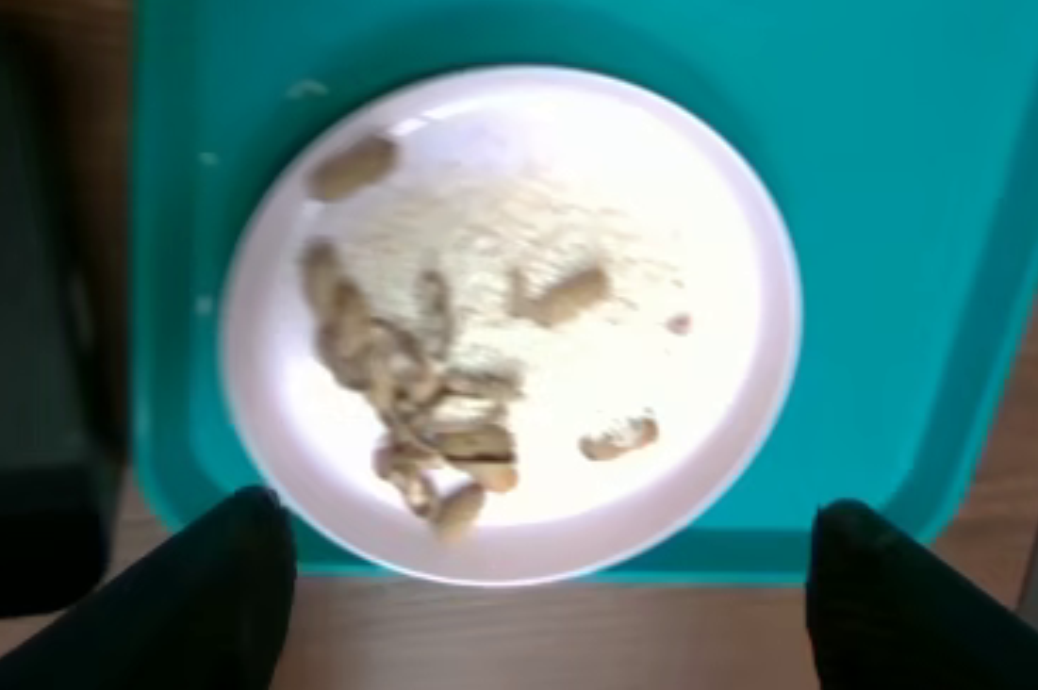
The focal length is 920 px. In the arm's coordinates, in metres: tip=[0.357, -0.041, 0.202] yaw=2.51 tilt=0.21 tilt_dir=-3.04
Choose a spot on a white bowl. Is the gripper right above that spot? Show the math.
White bowl: at (485, 123)
Where the gripper would land: (448, 119)
Gap right in the image ≈ 0.011 m
Gap up in the image ≈ -0.002 m
Image right, in the arm's axes = (cos(yaw), sin(yaw)) = (cos(2.51), sin(2.51)) = (-0.807, 0.590)
Image up, in the arm's axes = (-sin(yaw), cos(yaw)) = (-0.590, -0.807)
Move = gap right · image right + gap up · image up = 0.011 · (-0.807, 0.590) + (-0.002) · (-0.590, -0.807) = (-0.008, 0.008) m
New position = tip + move = (0.357, -0.041) + (-0.008, 0.008) = (0.349, -0.033) m
Distance to move = √((-0.008)² + 0.008²) = 0.011 m
Lined up (within 0.02 m)? 0.011 < 0.02, so yes
